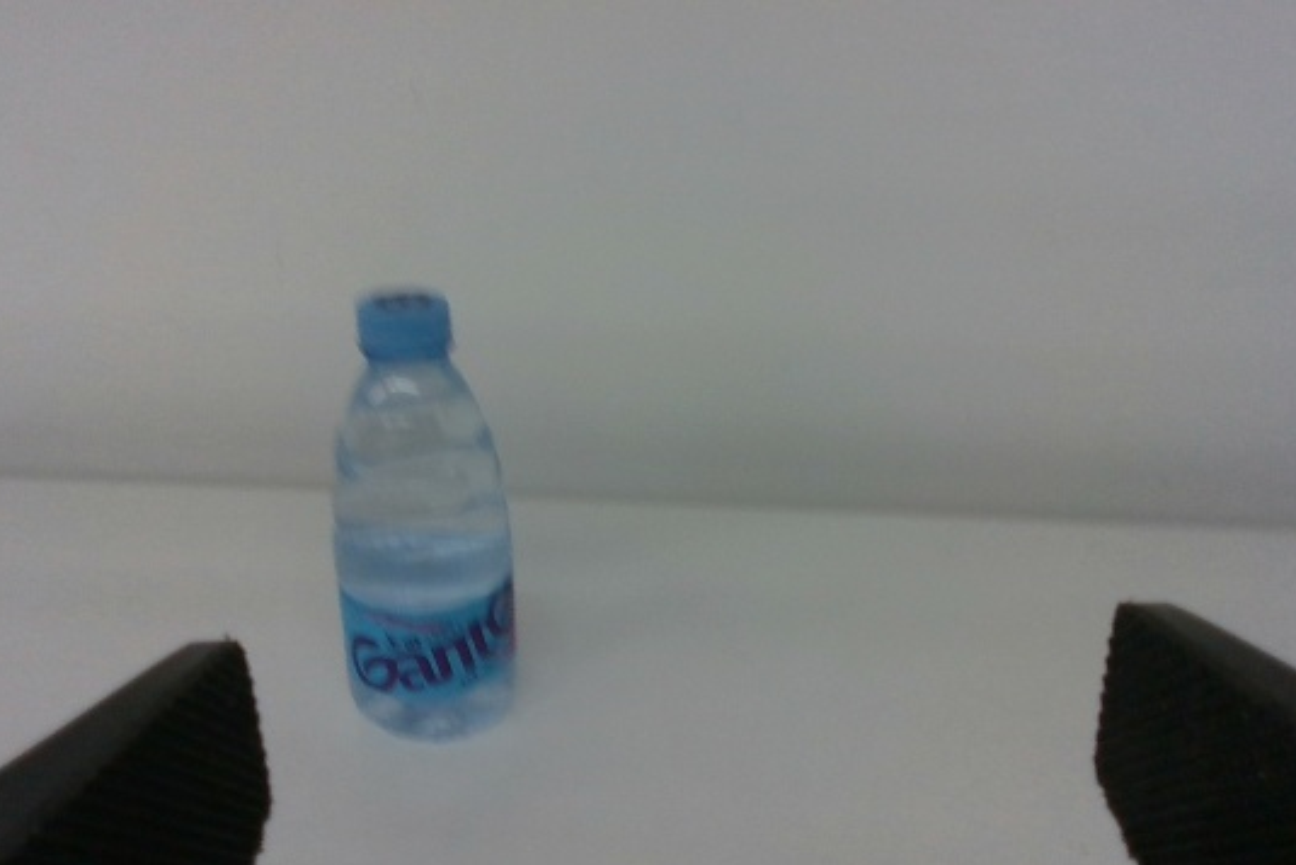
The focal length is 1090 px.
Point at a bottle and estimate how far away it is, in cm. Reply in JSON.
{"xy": [422, 519], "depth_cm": 39.0}
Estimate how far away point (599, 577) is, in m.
0.540
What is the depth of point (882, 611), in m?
0.520
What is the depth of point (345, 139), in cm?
59.2
